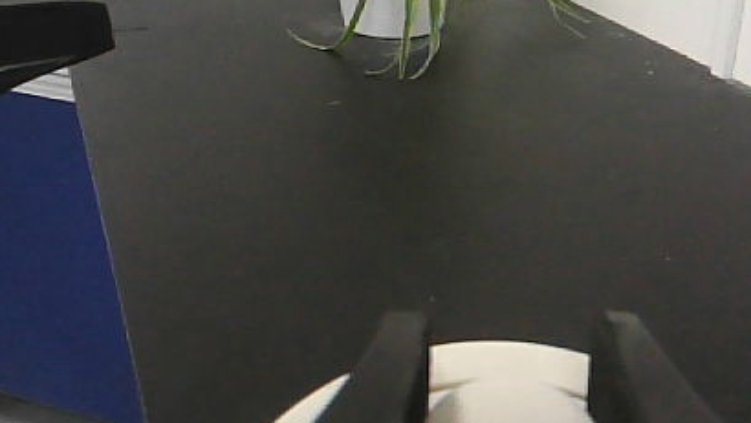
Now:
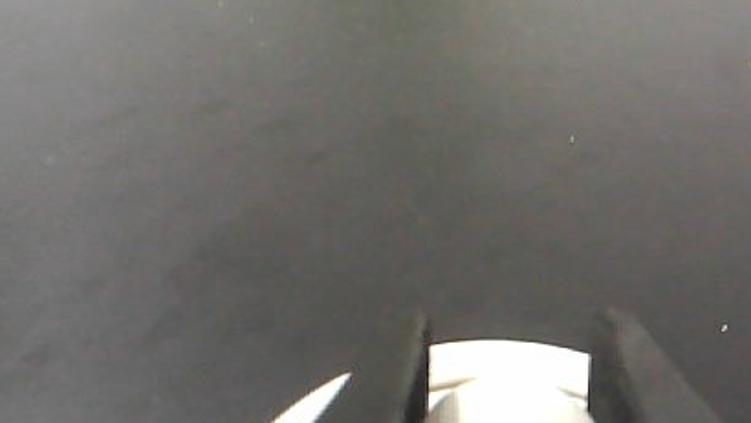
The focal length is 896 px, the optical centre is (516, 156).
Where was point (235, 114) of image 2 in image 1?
hidden
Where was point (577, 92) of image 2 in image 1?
[709, 354]
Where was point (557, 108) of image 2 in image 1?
[703, 371]
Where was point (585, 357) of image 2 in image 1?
on the gripper
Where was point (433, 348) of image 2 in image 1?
on the gripper
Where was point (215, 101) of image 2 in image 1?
hidden
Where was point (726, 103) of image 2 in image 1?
out of view
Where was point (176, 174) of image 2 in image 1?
out of view
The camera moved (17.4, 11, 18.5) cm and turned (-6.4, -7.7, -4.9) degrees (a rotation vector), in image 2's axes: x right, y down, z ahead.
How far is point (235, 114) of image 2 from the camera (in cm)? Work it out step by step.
In image 1: hidden, so can't triangulate
Depth ≈ 37.7 cm
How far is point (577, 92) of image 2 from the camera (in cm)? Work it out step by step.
In image 1: (709, 354)
Lens distortion: small
Without the rotation = (709, 354) rotated by (6.4, 7.7, 4.9) degrees = (820, 278)
Parallax in x = 820 - 577 = 243 px
Pixels from centre = 820 - 516 = 304 px
Depth = (focal length * move right - pixels from centre * move ahead) / parallax = (896 * 17.4 - 304 * 18.5) / 243 = (15590.4 - 5624) / 243 = 9966.4 / 243 = 41.0 cm
